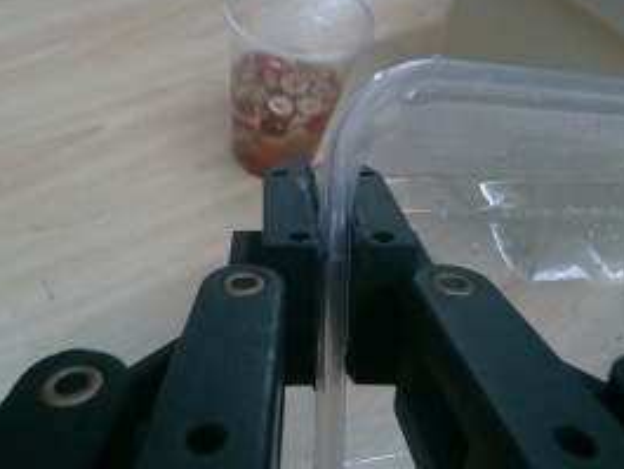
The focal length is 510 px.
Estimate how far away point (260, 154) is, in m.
0.274
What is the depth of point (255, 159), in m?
0.279
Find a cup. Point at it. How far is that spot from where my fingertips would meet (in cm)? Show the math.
Where the fingertips would meet: at (314, 220), depth ≈ 11.4 cm
Cup: at (300, 20), depth ≈ 26.3 cm
Forward = object depth - fingertip depth = 26.3 - 11.4 = 14.9 cm
Right of the fingertips ≈ 0.5 cm
Down from the fingertips ≈ -9.3 cm
Total distance = √(forward² + right² + down²) = √(14.9² + 0.5² + (-9.3)²) = 17.6 cm
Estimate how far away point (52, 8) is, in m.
0.364
